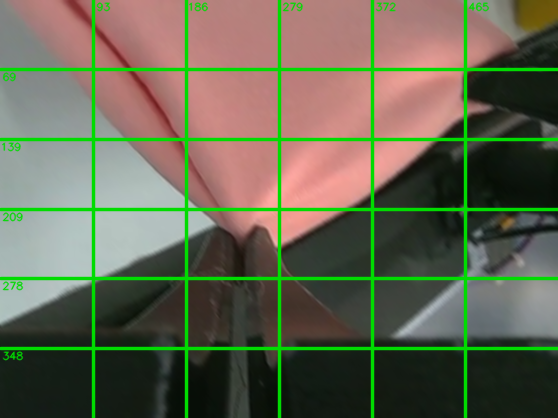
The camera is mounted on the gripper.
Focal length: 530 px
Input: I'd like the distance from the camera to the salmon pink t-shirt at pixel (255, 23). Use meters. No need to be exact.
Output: The salmon pink t-shirt at pixel (255, 23) has a depth from the camera of 0.20 m.
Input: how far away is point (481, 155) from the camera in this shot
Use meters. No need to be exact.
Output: Along the camera's viewing axis, point (481, 155) is 0.50 m out.
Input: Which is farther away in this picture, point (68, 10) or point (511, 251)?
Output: Depth comparison of point (68, 10) and point (511, 251): the farther is point (511, 251).
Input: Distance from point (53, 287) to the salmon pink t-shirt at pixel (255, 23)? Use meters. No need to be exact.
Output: The distance from the salmon pink t-shirt at pixel (255, 23) to point (53, 287) is 0.16 m.
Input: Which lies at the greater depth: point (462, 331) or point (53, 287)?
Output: For point (462, 331) versus point (53, 287), the deeper object is point (462, 331).
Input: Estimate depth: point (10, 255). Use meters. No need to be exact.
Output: From the lens, point (10, 255) is about 0.24 m away.
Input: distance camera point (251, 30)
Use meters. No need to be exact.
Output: The distance from the camera to point (251, 30) is 0.20 m.
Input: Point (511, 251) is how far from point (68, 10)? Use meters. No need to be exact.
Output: The direct distance between point (68, 10) and point (511, 251) works out to 0.52 m.
